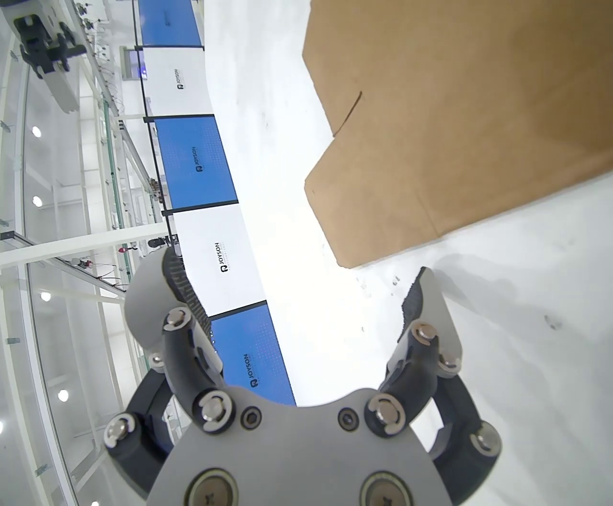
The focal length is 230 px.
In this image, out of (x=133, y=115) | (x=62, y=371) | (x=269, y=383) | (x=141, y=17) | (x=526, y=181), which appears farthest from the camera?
(x=133, y=115)

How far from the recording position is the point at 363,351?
0.20 m

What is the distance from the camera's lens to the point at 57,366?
12.613 feet

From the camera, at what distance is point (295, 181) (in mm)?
248

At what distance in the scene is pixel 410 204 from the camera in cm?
11.8

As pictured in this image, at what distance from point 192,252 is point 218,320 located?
85.2 centimetres

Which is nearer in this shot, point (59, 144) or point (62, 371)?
point (62, 371)

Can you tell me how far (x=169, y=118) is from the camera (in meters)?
3.05

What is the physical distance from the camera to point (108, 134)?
525.5 centimetres

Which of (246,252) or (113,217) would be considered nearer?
(246,252)

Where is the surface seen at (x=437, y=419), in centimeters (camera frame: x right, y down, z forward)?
(8.4, 9.8, 13.3)

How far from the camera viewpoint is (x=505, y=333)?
9.4 centimetres

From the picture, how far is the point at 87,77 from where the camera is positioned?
189.50 inches

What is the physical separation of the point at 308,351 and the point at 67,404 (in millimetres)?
6240

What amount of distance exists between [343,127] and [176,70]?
14.787 feet

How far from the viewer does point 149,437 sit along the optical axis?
6.6cm

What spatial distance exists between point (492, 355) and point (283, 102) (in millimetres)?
264

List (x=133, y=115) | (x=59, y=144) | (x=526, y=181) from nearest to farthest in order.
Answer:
(x=526, y=181) < (x=59, y=144) < (x=133, y=115)

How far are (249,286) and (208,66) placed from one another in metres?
2.34

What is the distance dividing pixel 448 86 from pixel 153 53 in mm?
4859

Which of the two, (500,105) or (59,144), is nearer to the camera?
(500,105)

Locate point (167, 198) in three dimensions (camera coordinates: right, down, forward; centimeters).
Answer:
(-161.7, -75.5, 280.1)

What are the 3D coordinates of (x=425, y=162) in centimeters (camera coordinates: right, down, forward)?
(5.9, -4.4, 10.3)
